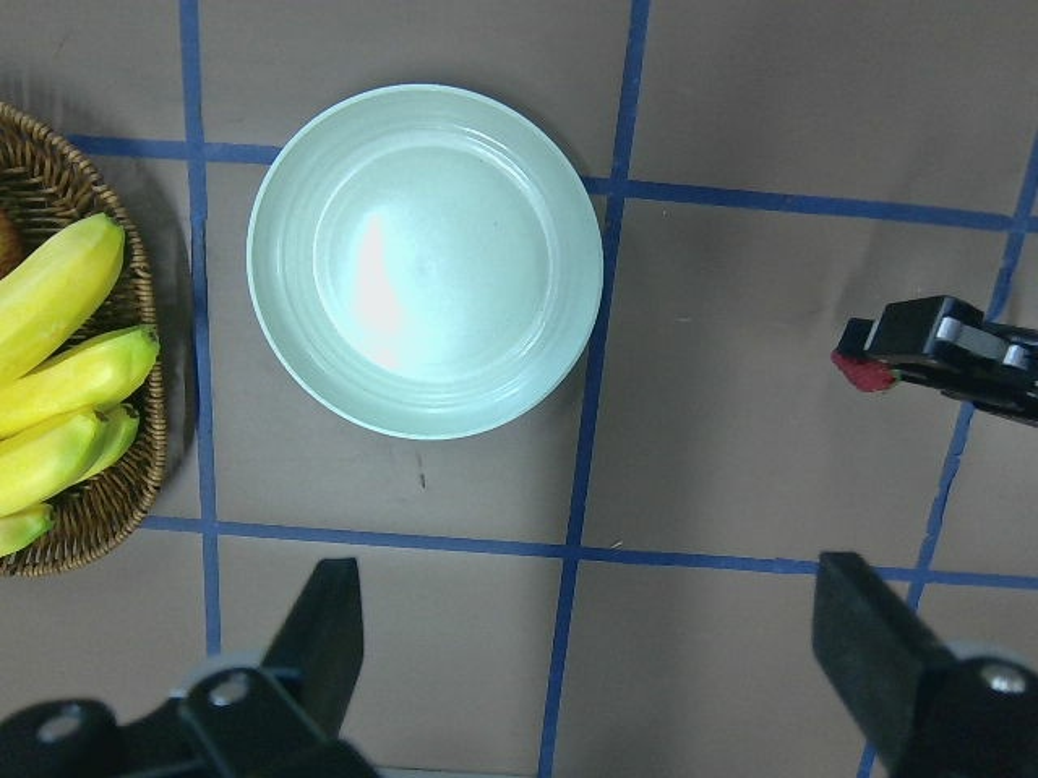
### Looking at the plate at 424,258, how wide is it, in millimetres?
About 196 millimetres.

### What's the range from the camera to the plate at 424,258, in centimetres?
44.1 centimetres, roughly.

